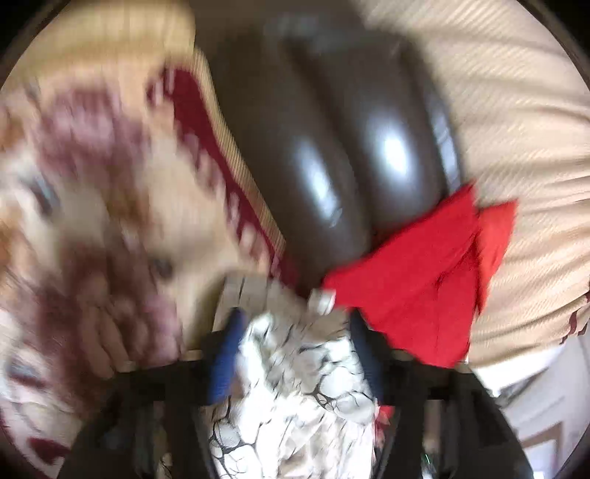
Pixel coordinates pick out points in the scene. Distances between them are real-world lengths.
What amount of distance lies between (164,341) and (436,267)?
0.58 meters

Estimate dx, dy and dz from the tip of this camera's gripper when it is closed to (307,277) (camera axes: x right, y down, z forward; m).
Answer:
(0.023, 0.005, 0.257)

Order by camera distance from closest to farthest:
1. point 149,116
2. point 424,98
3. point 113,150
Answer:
point 113,150 → point 149,116 → point 424,98

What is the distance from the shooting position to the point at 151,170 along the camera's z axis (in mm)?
159

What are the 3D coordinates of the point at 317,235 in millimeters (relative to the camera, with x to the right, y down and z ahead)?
(39, -30, 377)

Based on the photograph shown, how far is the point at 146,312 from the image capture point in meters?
0.14

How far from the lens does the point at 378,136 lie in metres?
0.37

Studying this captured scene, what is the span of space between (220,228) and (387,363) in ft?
0.67

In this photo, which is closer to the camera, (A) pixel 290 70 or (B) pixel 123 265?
(B) pixel 123 265

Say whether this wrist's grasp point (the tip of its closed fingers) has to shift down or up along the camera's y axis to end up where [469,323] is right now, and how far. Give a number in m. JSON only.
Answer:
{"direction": "down", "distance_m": 0.251}

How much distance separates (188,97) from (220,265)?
0.21 meters

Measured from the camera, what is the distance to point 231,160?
27.2cm

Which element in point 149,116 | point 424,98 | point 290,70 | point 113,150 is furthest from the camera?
point 424,98

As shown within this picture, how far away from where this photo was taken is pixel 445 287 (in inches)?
22.46

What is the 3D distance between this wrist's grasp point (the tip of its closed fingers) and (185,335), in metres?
0.10

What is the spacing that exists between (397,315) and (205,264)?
52.9cm

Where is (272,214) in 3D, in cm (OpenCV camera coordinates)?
(-3.4, -5.9, 33.8)

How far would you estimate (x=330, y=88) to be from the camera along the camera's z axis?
336 mm

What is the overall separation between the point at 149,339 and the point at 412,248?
1.563 ft

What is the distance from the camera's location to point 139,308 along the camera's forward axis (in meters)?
0.13

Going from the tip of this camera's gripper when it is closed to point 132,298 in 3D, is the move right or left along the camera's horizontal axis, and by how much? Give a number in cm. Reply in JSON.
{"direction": "left", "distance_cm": 11.5}

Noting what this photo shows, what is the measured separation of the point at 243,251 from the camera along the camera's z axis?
0.26 m

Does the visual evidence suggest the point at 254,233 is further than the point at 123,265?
Yes

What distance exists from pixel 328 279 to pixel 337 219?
0.11 metres

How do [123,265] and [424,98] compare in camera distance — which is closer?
[123,265]

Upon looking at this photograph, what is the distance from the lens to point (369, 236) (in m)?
0.42

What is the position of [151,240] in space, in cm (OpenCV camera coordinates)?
(-11.4, -1.1, 15.3)
